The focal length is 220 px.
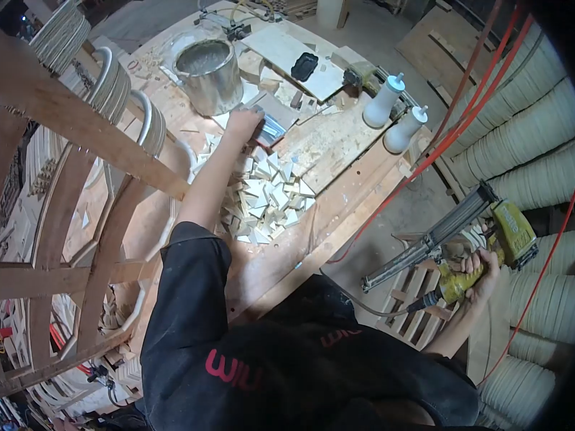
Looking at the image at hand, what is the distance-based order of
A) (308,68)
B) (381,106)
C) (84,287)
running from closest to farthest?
(84,287), (381,106), (308,68)

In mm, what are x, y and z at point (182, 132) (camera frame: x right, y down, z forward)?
(-303, -248, 569)

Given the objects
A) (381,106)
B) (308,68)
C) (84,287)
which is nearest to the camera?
(84,287)

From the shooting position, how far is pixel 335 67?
0.593 metres

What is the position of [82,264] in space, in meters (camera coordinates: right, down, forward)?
(-0.330, 0.081, 0.237)

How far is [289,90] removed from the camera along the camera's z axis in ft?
1.992

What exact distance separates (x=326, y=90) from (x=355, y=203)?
34.8 cm

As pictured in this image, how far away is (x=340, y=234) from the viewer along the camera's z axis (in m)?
0.571

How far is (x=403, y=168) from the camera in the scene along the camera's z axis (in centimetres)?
60.3

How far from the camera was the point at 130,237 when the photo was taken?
0.545 m

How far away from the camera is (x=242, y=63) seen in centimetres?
56.9

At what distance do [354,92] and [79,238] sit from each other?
109.6 cm

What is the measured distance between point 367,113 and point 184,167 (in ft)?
1.665

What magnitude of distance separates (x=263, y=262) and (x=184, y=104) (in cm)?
55.8

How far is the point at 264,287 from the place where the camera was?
49.2cm

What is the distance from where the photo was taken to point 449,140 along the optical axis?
0.395m

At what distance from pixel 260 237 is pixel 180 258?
12.25 inches

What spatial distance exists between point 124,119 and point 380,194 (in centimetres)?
91.2

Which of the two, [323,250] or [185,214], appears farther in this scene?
[323,250]

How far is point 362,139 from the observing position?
1.780 feet

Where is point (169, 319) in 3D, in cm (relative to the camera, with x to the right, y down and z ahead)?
(-10.9, 10.0, 17.1)

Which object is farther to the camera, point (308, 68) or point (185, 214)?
point (308, 68)
